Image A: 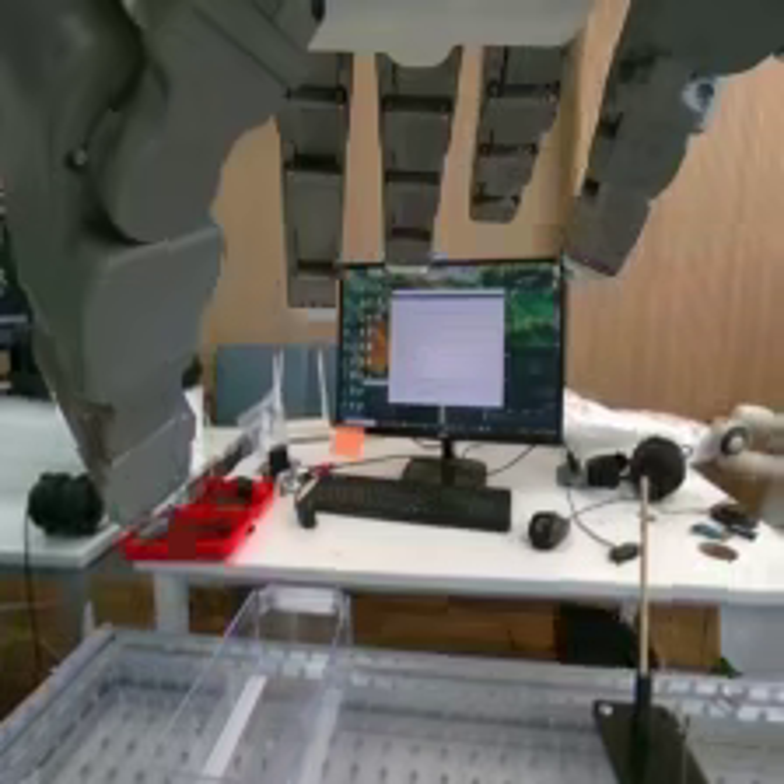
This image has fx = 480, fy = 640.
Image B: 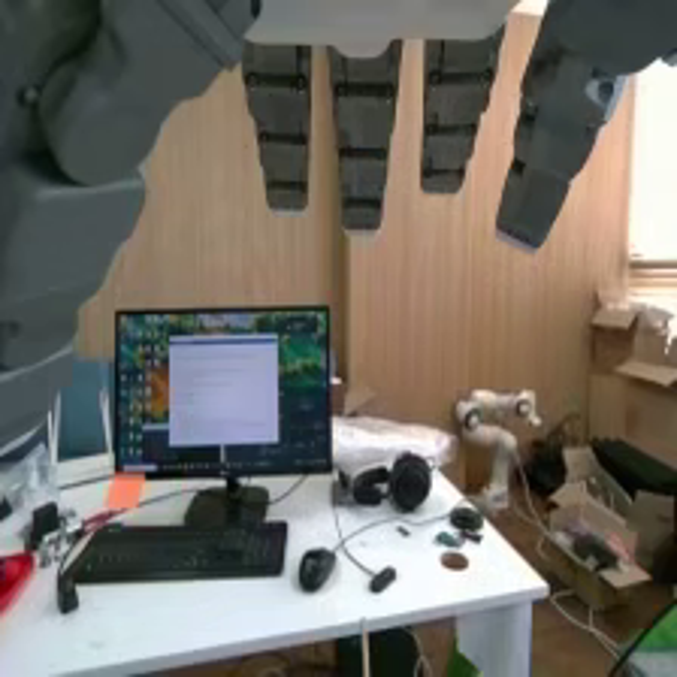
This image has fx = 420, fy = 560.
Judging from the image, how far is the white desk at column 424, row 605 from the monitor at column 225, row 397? 583 millimetres
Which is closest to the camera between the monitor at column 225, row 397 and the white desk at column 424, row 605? the white desk
